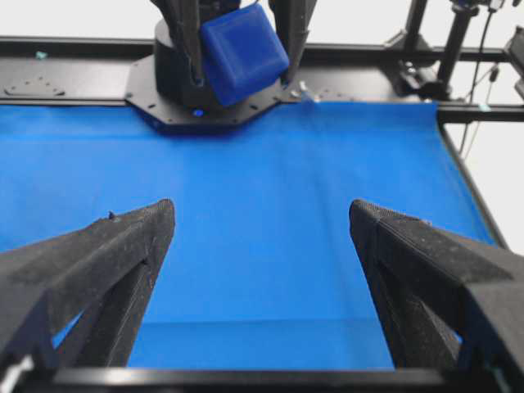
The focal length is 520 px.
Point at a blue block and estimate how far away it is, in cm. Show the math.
Location: (246, 57)
Edge pixels: (222, 17), (258, 90)
Size in the image = √((258 - 222)² + (90 - 17)²) = 81 px
True size ≈ 5.6 cm
Depth = focal length × true size / size in the image = 520 × 5.6 / 81 = 36.0 cm
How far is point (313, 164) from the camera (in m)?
0.62
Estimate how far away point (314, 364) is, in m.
0.42
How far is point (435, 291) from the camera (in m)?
0.10
